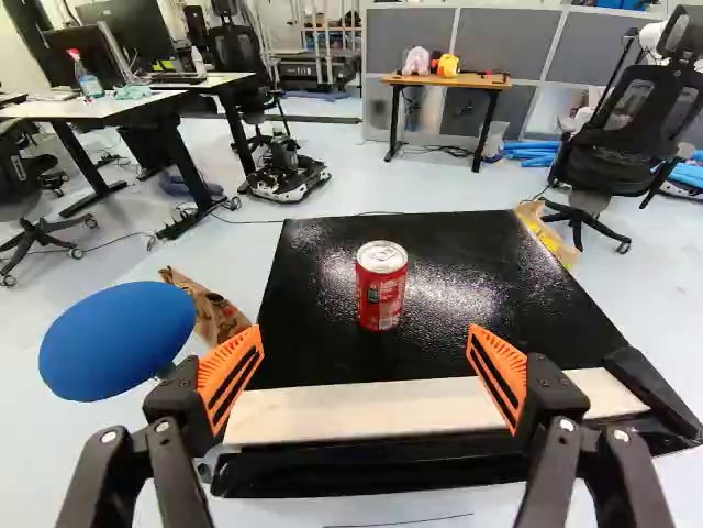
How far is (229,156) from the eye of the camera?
2.886 meters

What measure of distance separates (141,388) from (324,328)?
1231 millimetres

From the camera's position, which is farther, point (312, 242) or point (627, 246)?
point (627, 246)

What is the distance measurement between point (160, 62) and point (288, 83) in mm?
3605

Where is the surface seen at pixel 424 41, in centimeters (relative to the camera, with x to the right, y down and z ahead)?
(55.7, -208.3, 229.8)

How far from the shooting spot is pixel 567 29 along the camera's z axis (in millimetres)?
2083

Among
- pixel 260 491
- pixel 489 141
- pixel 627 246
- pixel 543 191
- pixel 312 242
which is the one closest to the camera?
pixel 260 491

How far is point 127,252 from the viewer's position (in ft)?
5.735

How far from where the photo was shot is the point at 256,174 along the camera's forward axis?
2.187 meters

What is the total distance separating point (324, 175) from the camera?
2.315 meters

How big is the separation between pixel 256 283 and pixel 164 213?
123.9 cm

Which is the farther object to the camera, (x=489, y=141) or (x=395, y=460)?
(x=489, y=141)

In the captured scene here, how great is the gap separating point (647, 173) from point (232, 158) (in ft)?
11.082

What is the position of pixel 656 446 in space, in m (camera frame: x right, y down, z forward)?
(0.307, 0.177, 0.258)

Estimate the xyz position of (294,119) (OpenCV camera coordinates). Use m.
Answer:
(-0.984, -2.296, 3.846)

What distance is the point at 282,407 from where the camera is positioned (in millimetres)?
269

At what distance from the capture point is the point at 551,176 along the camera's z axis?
171.2 cm

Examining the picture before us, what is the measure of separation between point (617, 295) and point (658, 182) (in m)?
0.669

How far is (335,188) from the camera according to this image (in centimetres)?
230.1

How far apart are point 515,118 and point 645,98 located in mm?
1624

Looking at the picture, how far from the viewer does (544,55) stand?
223.6cm

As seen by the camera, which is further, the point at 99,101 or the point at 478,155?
the point at 478,155

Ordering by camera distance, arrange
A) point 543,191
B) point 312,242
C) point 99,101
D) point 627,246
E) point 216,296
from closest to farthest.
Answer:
point 312,242
point 216,296
point 99,101
point 627,246
point 543,191
